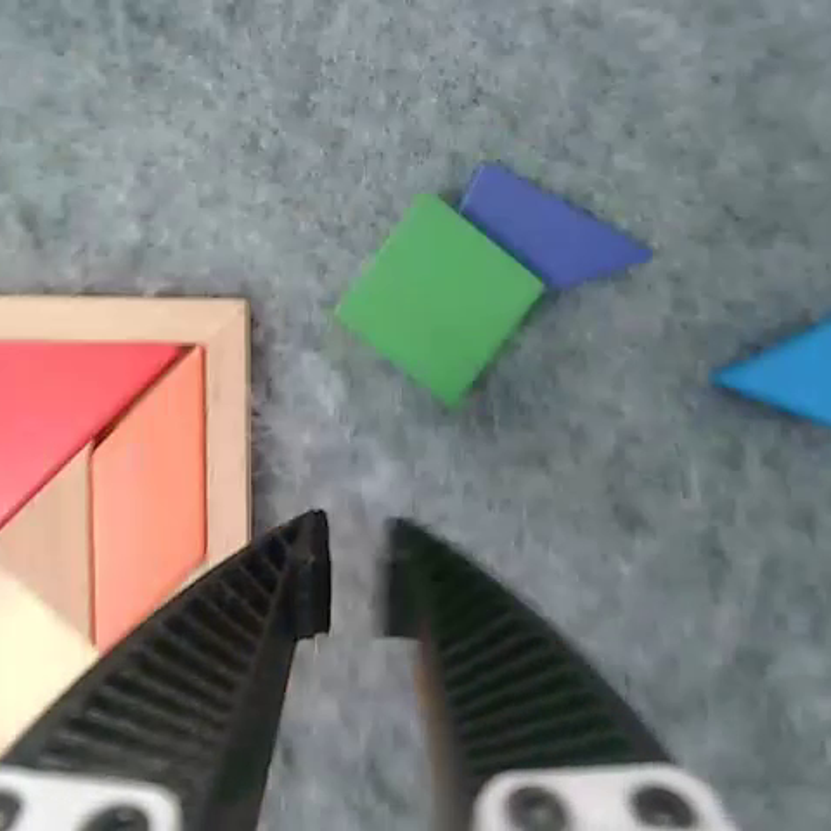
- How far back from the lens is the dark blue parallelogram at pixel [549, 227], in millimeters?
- Approximately 189 millimeters.
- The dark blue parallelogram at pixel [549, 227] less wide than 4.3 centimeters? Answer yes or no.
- Yes
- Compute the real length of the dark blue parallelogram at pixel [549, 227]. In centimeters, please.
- Around 4.0 centimeters, longest side.
